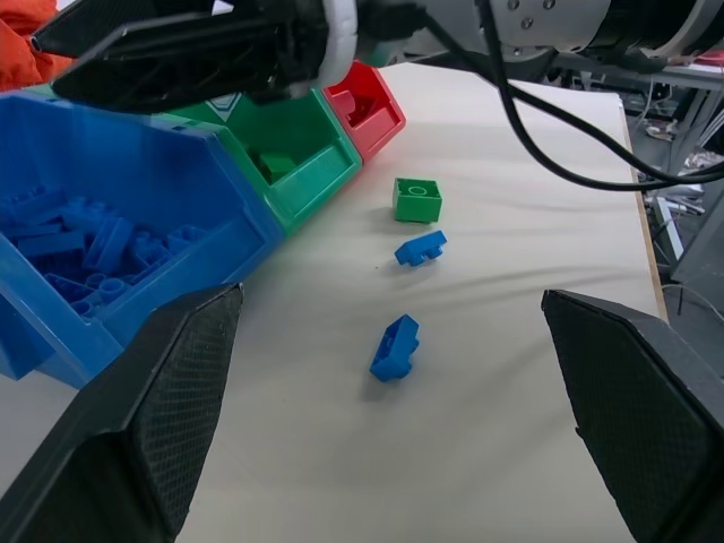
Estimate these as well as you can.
- How long is the blue block at (390, 364) in reality?
- approx. 3.4 cm
- So how far away from us is the blue block at (390, 364) in this picture?
- approx. 20.3 cm
